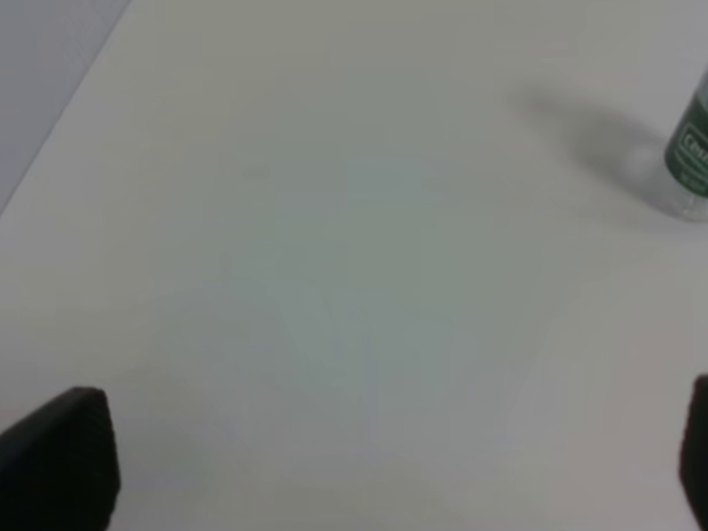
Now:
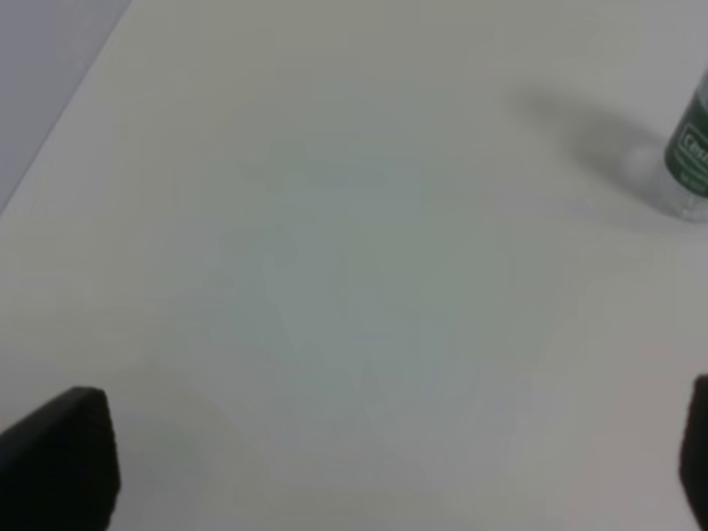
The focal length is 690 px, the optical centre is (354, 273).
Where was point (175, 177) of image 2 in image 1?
[175, 177]
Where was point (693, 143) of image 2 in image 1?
[693, 143]
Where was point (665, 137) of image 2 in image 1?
[665, 137]
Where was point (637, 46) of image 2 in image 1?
[637, 46]
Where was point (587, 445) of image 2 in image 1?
[587, 445]
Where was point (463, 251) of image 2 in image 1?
[463, 251]
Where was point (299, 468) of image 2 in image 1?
[299, 468]
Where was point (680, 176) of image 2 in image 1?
[680, 176]
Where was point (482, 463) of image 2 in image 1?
[482, 462]
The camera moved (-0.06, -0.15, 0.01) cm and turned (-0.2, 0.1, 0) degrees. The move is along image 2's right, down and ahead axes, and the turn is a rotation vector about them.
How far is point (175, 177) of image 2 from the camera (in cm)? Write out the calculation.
Same point in image 1: (175, 177)
Lens distortion: small
Without the rotation = (175, 177) rotated by (0.2, -0.1, 0) degrees = (174, 174)
Disparity in y = 174 - 177 = -3 px, too small to triangulate
Estimated depth ≈ 47.3 cm
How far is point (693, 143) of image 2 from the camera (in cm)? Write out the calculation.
Same point in image 1: (693, 143)
Lens distortion: small
Without the rotation = (693, 143) rotated by (0.2, -0.1, 0) degrees = (692, 141)
Disparity in y = 141 - 143 = -2 px, too small to triangulate
Estimated depth ≈ 40.6 cm
